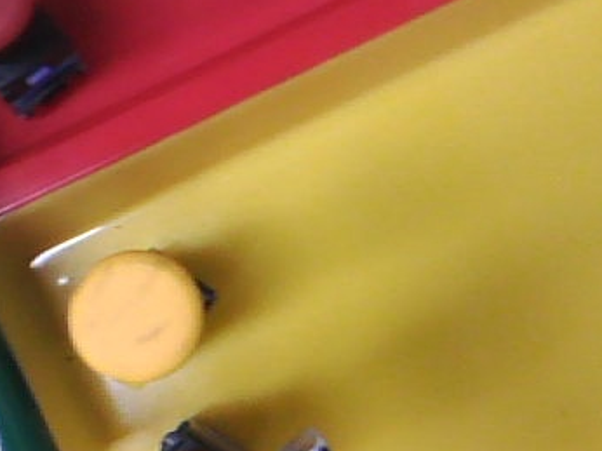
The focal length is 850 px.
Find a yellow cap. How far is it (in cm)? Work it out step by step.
Position in the image: (136, 309)
Edge pixels: (68, 316), (202, 316)
Apparent span = 202 − 68 = 134 px
True span ≈ 3.8 cm
Distance from the camera = focal length × true span / apparent span = 850 × 3.8 / 134 = 24.1 cm
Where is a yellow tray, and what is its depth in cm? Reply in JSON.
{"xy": [503, 246], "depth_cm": 32.4}
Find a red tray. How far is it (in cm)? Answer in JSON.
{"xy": [181, 33], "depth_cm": 31.2}
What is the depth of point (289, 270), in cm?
32.2
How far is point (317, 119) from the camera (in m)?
0.32
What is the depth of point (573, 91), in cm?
32.3
